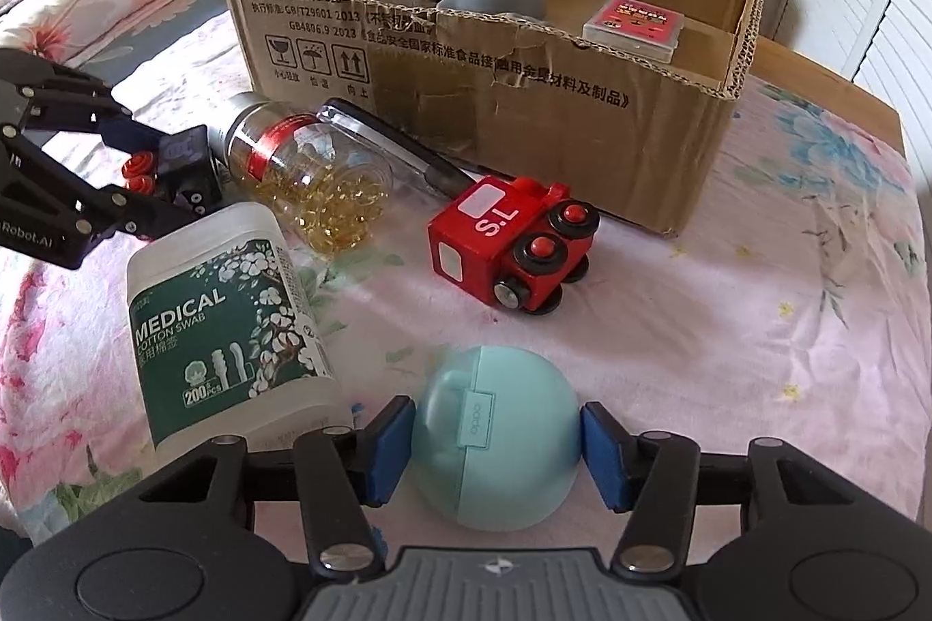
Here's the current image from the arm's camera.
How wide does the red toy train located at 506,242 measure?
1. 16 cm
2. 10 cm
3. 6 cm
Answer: 3
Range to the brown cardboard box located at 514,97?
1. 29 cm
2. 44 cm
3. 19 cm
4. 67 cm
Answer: 3
